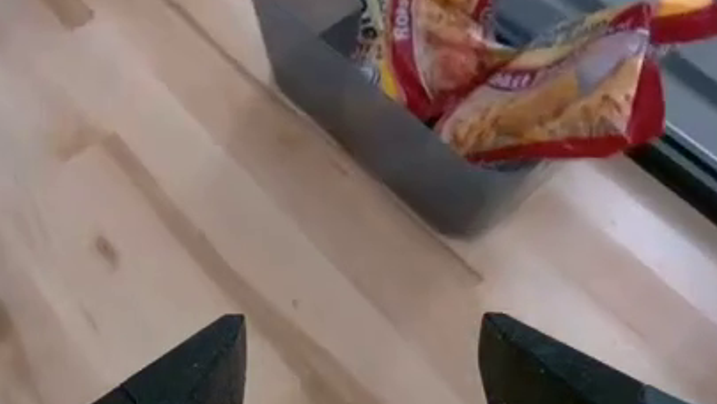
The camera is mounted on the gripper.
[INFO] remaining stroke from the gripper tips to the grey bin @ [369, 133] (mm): 220
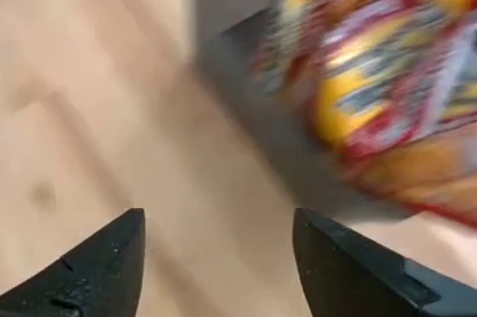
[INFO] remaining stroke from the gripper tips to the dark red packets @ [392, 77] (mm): 125
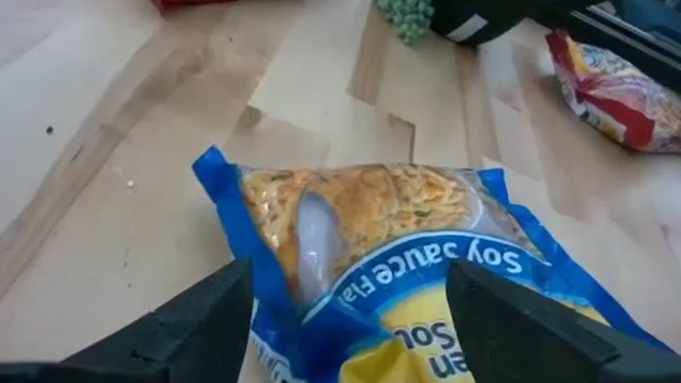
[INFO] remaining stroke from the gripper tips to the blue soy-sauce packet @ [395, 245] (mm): 27
